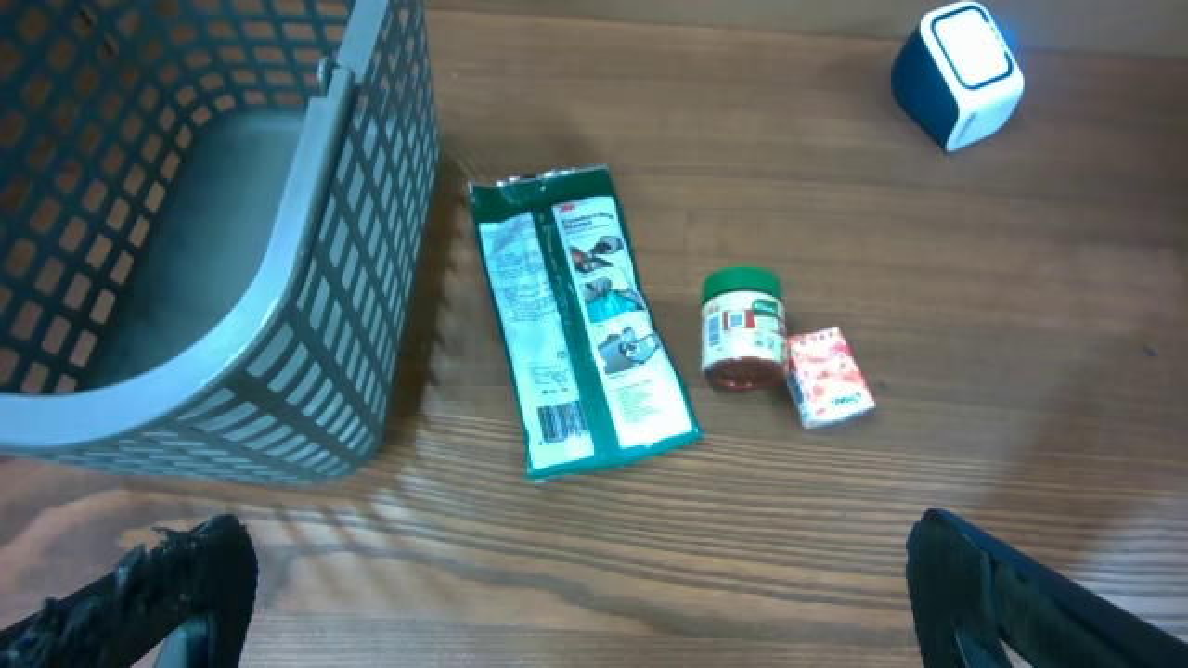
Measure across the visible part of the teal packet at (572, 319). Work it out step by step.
Real size ~ 12.2 cm
Endpoints: (503, 334), (645, 304)
Size in pixels = sqrt((645 - 503)**2 + (334 - 304)**2) = 145 px
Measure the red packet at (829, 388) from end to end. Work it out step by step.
Real size ~ 7.3 cm
Endpoints: (809, 335), (841, 420)
Size in pixels = sqrt((841 - 809)**2 + (420 - 335)**2) = 91 px
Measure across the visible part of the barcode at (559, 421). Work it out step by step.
Real size ~ 3.5 cm
Endpoints: (540, 426), (584, 415)
Size in pixels = sqrt((584 - 540)**2 + (426 - 415)**2) = 45 px
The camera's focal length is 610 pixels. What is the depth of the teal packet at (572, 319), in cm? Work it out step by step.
Distance = focal length * real size / size in pixels = 610 * 12.2 / 145 = 51.3 cm
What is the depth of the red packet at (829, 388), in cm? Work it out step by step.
Distance = focal length * real size / size in pixels = 610 * 7.3 / 91 = 48.9 cm
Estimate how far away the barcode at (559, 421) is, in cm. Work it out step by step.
Distance = focal length * real size / size in pixels = 610 * 3.5 / 45 = 47.4 cm
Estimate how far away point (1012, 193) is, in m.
0.61
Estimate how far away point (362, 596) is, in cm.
42.6
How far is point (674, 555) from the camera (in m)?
0.45
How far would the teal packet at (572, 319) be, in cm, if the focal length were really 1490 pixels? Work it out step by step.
Distance = focal length * real size / size in pixels = 1490 * 12.2 / 145 = 125.4 cm
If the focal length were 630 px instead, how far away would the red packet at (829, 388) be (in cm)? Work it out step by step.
Distance = focal length * real size / size in pixels = 630 * 7.3 / 91 = 50.5 cm
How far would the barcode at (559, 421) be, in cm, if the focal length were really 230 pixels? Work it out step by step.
Distance = focal length * real size / size in pixels = 230 * 3.5 / 45 = 17.9 cm
